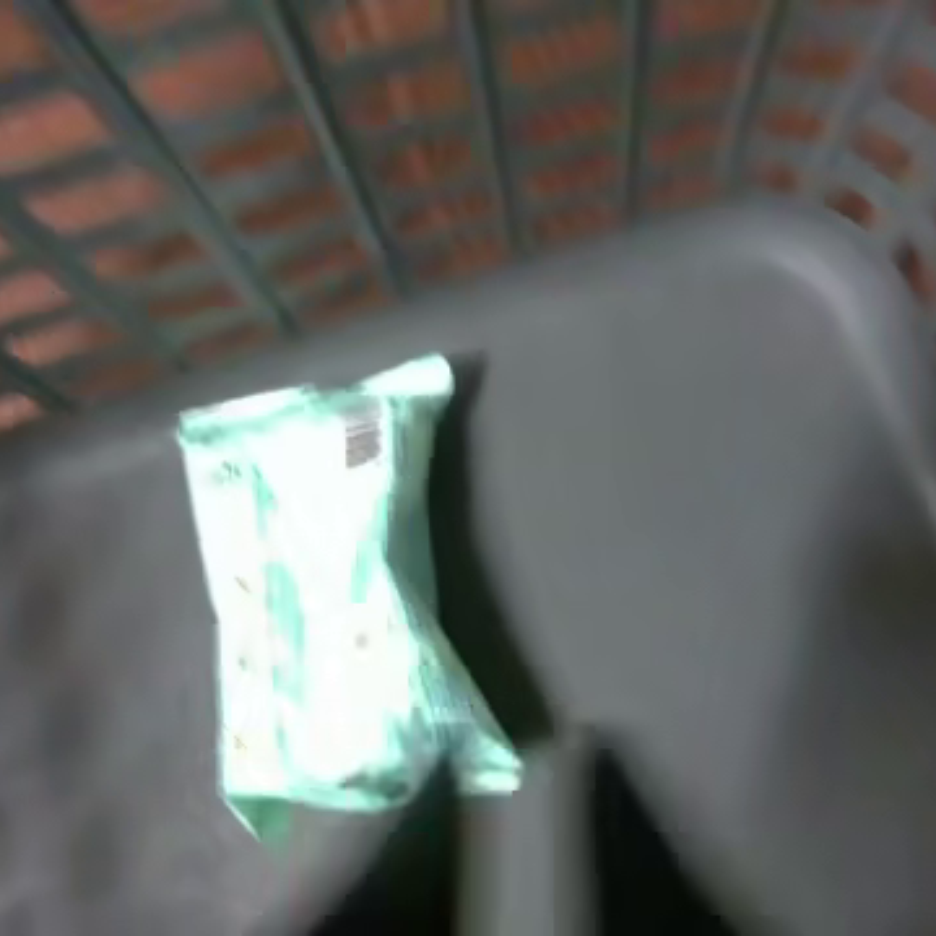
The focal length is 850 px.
Are the jaws nearer the green packet or the basket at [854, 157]?
The green packet.
